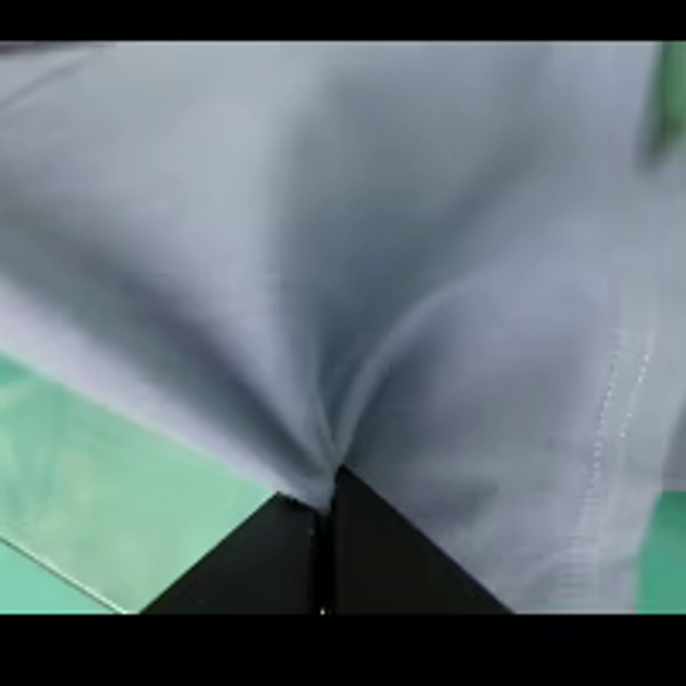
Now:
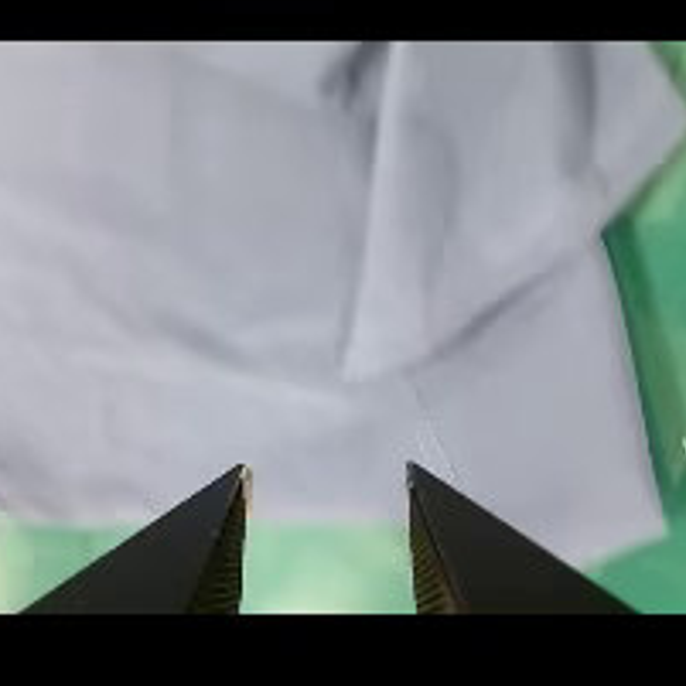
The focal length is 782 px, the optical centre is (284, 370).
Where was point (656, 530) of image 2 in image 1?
out of view
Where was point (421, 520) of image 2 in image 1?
on the gripper
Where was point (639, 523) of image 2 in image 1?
out of view
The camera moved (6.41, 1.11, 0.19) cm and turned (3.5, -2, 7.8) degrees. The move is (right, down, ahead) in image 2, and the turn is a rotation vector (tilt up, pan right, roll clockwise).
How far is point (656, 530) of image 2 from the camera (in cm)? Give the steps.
Same point in image 1: out of view, so can't triangulate
Estimated depth ≈ 29.0 cm
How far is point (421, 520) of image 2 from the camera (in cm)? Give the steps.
Same point in image 1: it moves with the camera, so can't triangulate
Estimated depth ≈ 15.7 cm
